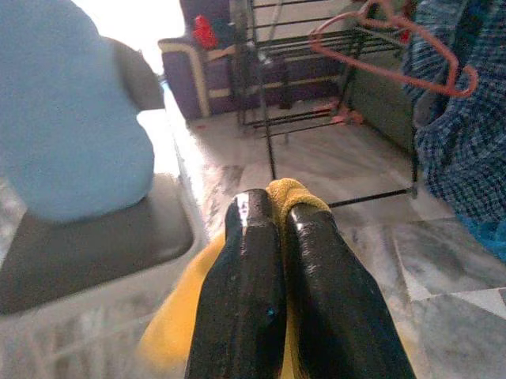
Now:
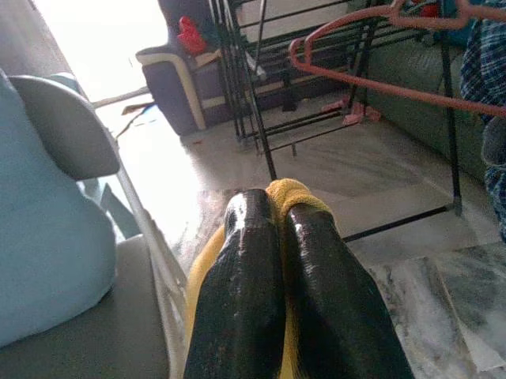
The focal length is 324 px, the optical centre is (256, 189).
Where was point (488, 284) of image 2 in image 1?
[428, 246]
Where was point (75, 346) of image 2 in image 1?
[124, 224]
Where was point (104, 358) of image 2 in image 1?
[146, 230]
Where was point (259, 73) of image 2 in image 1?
[267, 62]
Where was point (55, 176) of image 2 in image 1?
[125, 103]
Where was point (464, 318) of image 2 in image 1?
[407, 267]
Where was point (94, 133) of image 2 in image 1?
[150, 80]
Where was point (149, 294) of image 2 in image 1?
[176, 200]
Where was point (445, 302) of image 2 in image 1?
[394, 256]
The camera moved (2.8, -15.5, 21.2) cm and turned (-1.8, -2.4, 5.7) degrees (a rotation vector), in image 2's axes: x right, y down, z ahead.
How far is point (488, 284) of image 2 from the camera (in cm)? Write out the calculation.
Same point in image 1: (428, 246)
Lens distortion: small
Corrected for the turn = (428, 246) rotated by (1.8, 2.4, -5.7) degrees = (449, 218)
Parallax in y = 218 − 284 = -66 px
Pixels from centre = 218 − 189 = 29 px
Depth = (focal length × move down − pixels from centre × move ahead) / parallax = (324 × (-15.5) − 29 × 21.2) / (-66) = (-5022 − 614.8) / (-66) = -5636.8 / (-66) = 85.4 cm
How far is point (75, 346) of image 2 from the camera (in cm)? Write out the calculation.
Same point in image 1: (124, 224)
Lens distortion: small
Corrected for the turn = (124, 224) rotated by (1.8, 2.4, -5.7) degrees = (143, 225)
Parallax in y = 225 − 346 = -121 px
Pixels from centre = 225 − 189 = 36 px
Depth = (focal length × move down − pixels from centre × move ahead) / parallax = (324 × (-15.5) − 36 × 21.2) / (-121) = (-5022 − 763.2) / (-121) = -5785.2 / (-121) = 47.8 cm
